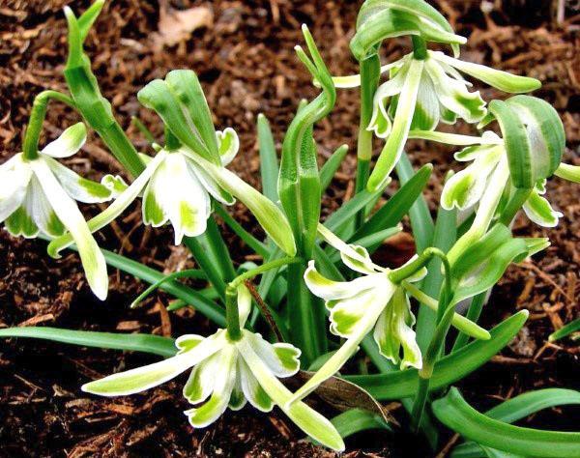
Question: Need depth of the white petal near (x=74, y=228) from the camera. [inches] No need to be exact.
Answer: Its depth is about 10 inches.

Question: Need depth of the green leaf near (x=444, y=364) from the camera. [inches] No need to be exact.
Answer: Its depth is about 11 inches.

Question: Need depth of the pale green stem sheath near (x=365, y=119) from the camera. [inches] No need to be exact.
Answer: Its depth is about 11 inches.

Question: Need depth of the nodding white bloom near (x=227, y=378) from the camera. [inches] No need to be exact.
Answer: Its depth is about 10 inches.

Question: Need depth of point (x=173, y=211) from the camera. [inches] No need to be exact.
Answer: Its depth is about 10 inches.

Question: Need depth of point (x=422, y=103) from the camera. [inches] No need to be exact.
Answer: Its depth is about 11 inches.

